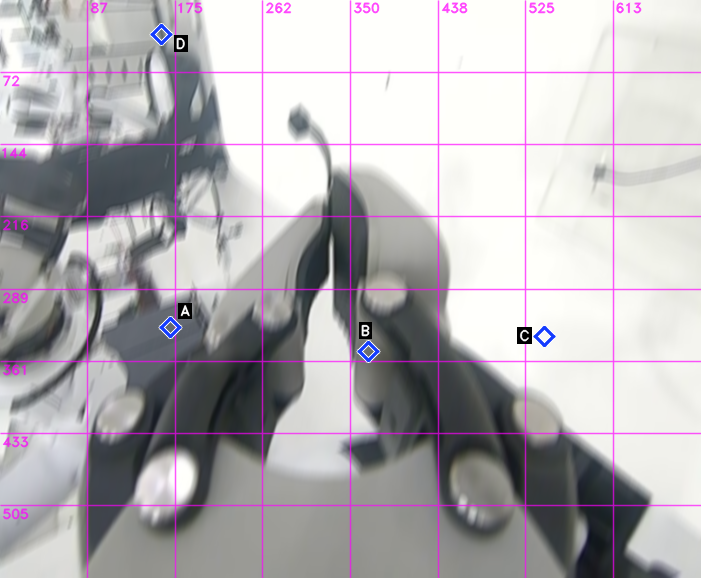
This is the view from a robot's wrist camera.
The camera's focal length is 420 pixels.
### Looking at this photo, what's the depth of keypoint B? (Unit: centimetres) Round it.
9

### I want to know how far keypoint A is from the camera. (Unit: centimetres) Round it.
454

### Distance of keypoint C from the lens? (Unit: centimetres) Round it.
29

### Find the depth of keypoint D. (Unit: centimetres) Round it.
286

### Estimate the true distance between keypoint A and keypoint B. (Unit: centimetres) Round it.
486

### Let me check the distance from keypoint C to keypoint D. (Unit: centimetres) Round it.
368

